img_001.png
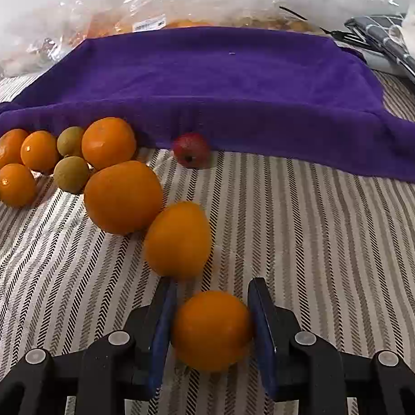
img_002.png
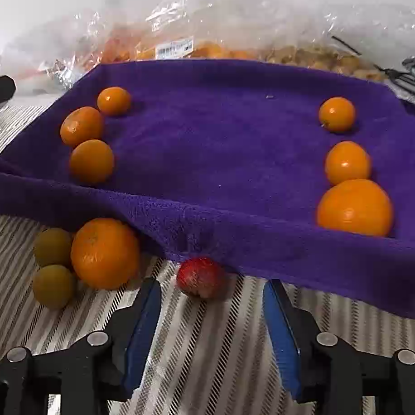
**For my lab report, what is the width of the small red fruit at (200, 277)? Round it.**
My estimate is 2 cm.

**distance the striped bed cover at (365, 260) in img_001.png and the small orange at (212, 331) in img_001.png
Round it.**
Roughly 10 cm.

